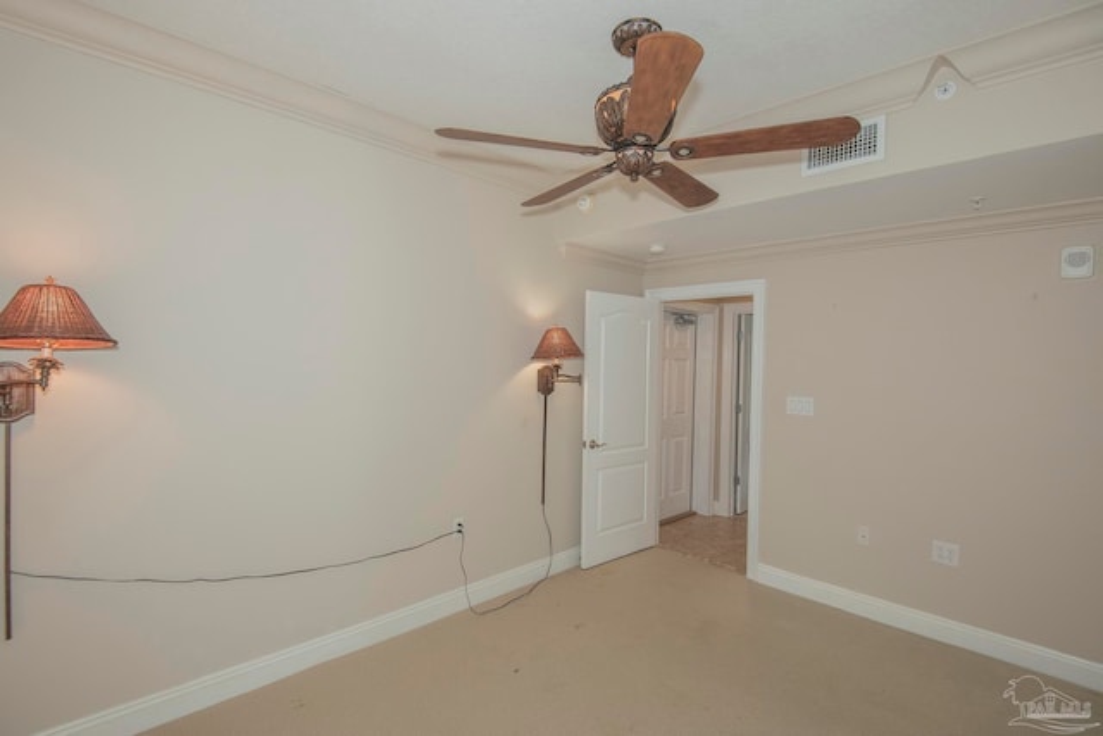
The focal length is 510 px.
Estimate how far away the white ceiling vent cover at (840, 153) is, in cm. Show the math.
Edge pixels: (804, 155), (883, 137)
Real span: about 36.7 cm
Span in pixels = sqrt((883 - 804)^2 + (155 - 137)^2) = 81 px
Depth = focal length * real span / span in pixels = 510 * 36.7 / 81 = 231.1 cm
